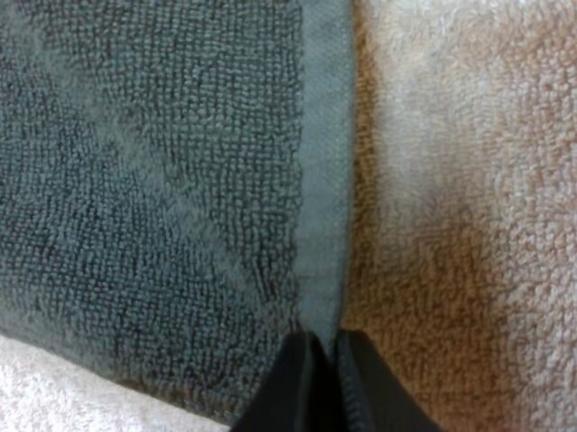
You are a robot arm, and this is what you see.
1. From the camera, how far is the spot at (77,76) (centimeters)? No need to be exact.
The spot at (77,76) sits about 15 centimetres away.
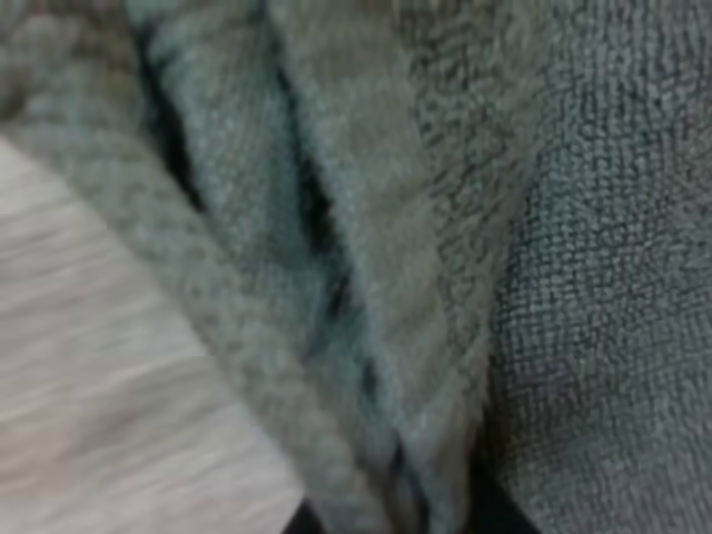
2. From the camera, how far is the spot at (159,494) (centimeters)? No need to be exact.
The spot at (159,494) sits about 12 centimetres away.
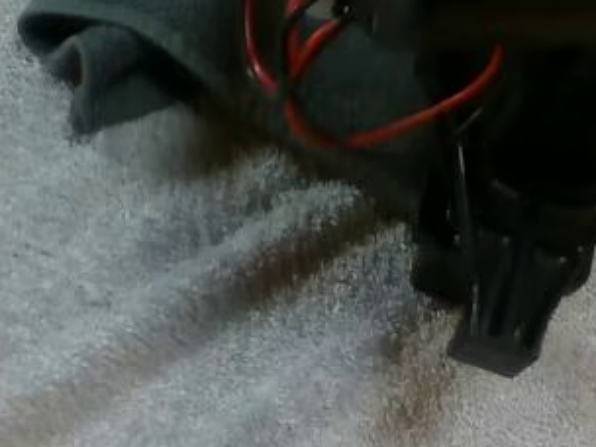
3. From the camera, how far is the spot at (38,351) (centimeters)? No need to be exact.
The spot at (38,351) sits about 36 centimetres away.
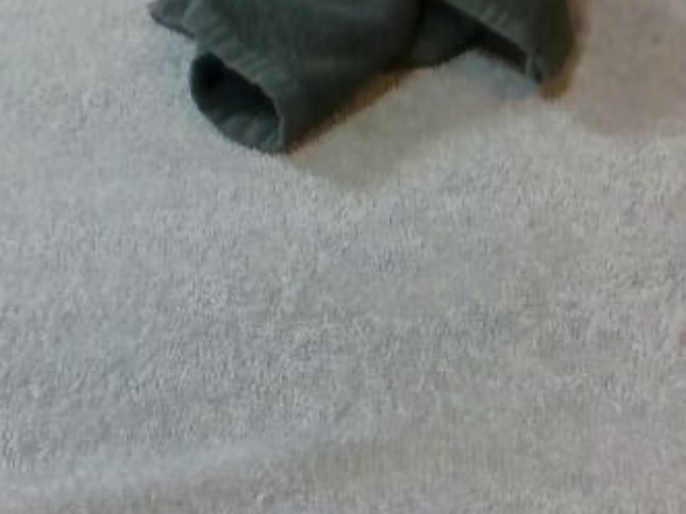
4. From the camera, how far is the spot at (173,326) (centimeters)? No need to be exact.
The spot at (173,326) sits about 45 centimetres away.
